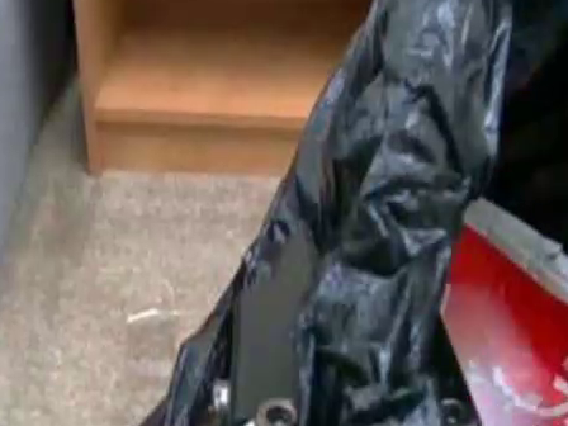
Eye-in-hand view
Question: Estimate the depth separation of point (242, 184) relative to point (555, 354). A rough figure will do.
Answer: 20 inches.

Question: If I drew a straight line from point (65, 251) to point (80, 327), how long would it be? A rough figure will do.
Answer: 4 inches.

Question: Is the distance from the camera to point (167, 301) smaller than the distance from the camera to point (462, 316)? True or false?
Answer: False.

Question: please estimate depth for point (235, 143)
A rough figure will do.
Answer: 29 inches.

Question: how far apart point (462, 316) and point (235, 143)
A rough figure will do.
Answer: 20 inches.

